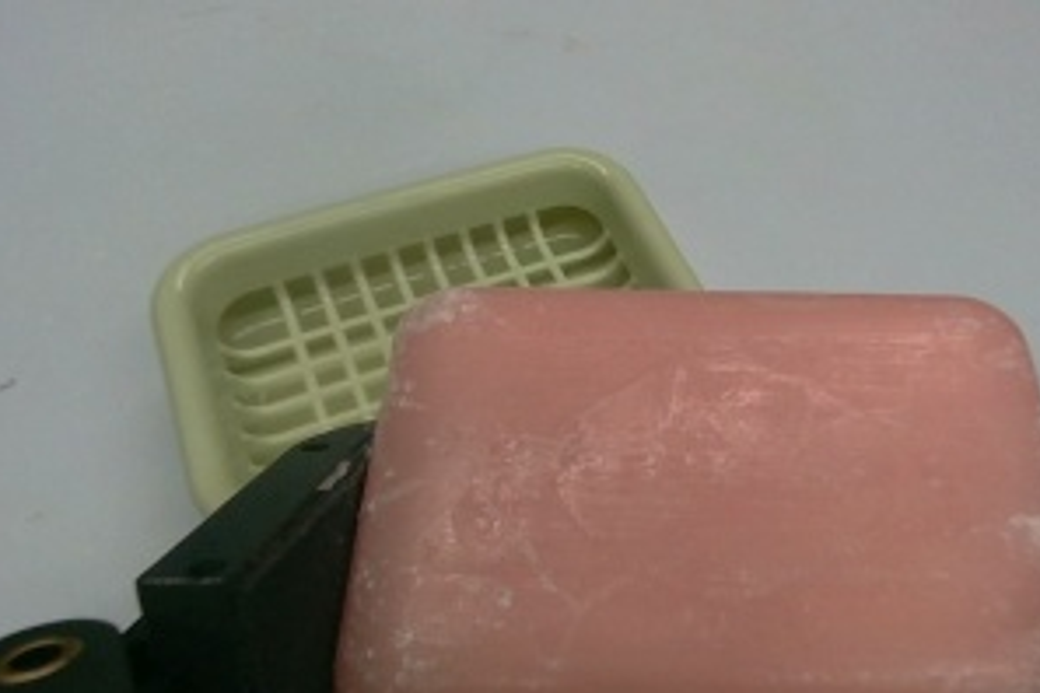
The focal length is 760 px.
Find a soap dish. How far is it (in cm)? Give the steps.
Location: (285, 299)
Endpoints: (174, 392), (632, 182)
Size in pixels = √((632 - 174)² + (392 - 182)²) = 504 px
Actual size ≈ 12.1 cm
Depth = focal length · actual size / size in pixels = 760 · 12.1 / 504 = 18.2 cm
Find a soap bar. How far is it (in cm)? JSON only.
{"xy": [723, 554], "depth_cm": 7.0}
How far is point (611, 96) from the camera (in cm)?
26.8
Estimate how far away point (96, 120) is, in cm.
24.0
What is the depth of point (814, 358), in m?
0.080
